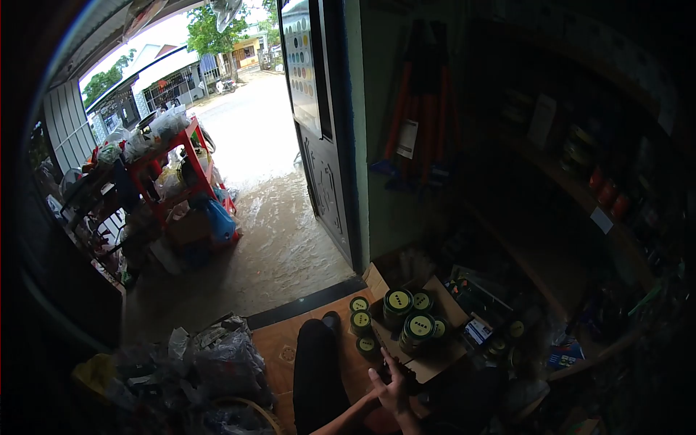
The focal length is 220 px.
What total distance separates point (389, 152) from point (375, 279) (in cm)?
63.4

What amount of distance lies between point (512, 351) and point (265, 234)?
169.8 cm

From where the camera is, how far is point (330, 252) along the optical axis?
146.4 centimetres

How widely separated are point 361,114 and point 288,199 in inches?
56.75

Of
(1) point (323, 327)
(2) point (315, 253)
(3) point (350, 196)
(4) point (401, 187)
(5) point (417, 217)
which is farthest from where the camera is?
(2) point (315, 253)

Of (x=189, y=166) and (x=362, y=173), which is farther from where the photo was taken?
(x=189, y=166)

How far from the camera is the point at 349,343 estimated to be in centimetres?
100.8

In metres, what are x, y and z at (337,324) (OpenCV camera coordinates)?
(-0.116, 0.522, 1.065)

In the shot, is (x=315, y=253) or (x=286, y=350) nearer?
(x=286, y=350)

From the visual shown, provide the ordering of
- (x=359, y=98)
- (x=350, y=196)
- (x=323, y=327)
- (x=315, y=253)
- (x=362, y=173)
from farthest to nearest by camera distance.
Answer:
1. (x=315, y=253)
2. (x=350, y=196)
3. (x=362, y=173)
4. (x=323, y=327)
5. (x=359, y=98)

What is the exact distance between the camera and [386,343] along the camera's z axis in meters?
0.824

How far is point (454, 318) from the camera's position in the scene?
0.771 m

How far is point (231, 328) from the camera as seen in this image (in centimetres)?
97.2

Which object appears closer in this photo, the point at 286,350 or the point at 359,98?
the point at 359,98

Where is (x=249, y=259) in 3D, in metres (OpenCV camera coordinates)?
(-0.779, 0.256, 1.424)

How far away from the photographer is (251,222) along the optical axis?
1664mm

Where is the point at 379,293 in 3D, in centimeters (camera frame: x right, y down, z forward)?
(9.5, 33.4, 102.9)

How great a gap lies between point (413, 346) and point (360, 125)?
0.786m

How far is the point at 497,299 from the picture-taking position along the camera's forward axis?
75.7 centimetres

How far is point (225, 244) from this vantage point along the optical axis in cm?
141.9

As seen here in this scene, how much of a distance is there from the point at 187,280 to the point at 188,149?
0.983 meters

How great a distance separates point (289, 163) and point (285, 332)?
181.5cm

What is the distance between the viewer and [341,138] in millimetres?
720
